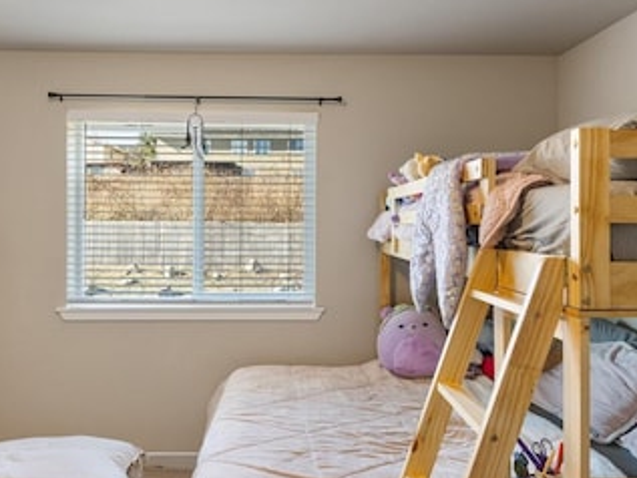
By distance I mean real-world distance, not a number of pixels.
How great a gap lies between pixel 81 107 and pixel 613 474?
2.98 metres

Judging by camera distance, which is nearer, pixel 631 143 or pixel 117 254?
pixel 631 143

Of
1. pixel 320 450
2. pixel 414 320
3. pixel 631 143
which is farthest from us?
pixel 414 320

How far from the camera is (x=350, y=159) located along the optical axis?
3.33 metres

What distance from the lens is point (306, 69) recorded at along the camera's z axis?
10.7 ft

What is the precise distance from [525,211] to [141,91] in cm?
254

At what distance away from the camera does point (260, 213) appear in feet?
11.0

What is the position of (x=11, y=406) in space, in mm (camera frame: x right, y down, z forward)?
(-1715, 928, 3191)

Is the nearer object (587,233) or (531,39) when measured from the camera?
(587,233)

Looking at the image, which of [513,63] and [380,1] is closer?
[380,1]

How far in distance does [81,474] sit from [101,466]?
9 cm

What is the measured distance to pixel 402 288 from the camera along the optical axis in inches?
134

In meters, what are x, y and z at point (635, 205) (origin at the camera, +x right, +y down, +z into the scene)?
(0.52, -0.06, 0.99)

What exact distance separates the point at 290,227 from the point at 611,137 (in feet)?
8.12

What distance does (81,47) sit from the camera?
3073mm

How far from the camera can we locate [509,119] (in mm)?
3389

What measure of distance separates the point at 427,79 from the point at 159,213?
171cm

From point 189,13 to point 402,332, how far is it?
1.85 metres

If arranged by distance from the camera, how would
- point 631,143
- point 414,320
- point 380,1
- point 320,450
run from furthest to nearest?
point 414,320
point 380,1
point 320,450
point 631,143

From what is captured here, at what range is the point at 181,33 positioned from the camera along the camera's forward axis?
9.36ft

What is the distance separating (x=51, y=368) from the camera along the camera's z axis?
321 cm

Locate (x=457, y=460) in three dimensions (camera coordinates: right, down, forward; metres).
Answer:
(0.45, 0.73, 1.99)

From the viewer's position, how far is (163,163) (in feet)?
10.7
